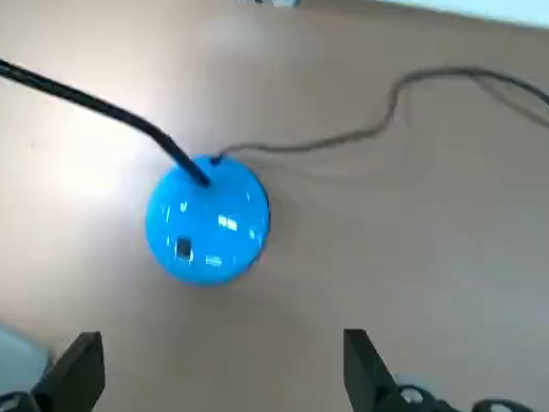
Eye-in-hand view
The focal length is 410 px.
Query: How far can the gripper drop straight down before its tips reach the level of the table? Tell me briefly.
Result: I'd estimate 256 millimetres.
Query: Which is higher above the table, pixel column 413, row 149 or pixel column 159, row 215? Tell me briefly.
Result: It's pixel column 159, row 215.
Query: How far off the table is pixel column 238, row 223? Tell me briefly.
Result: Its height is 20 millimetres.
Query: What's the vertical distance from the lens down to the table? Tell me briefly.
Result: The camera is at 413 millimetres.
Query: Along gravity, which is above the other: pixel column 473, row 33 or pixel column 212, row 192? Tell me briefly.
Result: Pixel column 212, row 192 is higher.
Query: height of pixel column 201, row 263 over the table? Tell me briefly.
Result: Its height is 19 millimetres.
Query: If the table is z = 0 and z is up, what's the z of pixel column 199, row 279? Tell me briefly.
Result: Its height is 16 millimetres.
